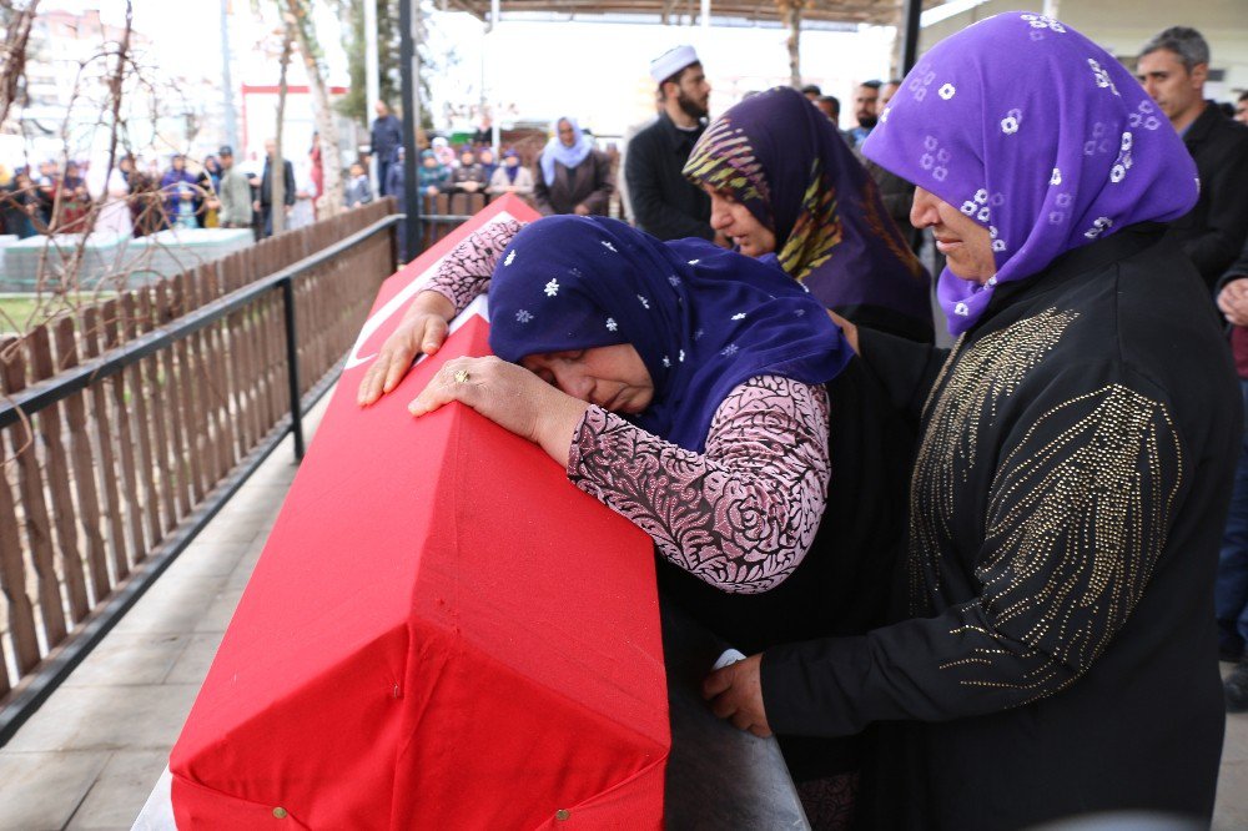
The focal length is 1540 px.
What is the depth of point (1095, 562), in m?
1.508
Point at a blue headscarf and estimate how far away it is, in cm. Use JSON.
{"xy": [659, 316], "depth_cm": 183.7}
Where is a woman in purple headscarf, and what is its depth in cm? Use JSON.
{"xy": [1038, 462], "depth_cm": 152.9}
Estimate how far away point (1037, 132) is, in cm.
163.3
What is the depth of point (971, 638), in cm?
159.1
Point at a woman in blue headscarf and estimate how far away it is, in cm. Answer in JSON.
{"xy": [665, 389], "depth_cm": 185.4}
